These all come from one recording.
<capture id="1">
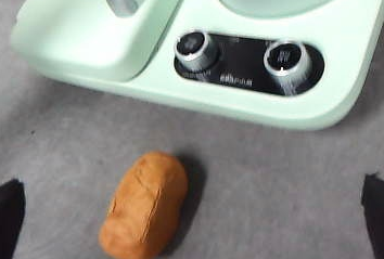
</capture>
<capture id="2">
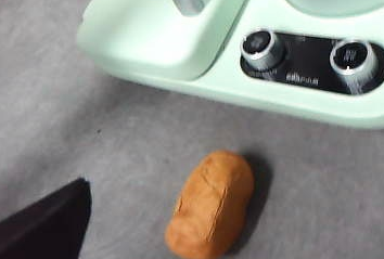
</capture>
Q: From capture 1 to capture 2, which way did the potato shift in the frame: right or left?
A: Right
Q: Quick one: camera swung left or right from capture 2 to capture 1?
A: Right
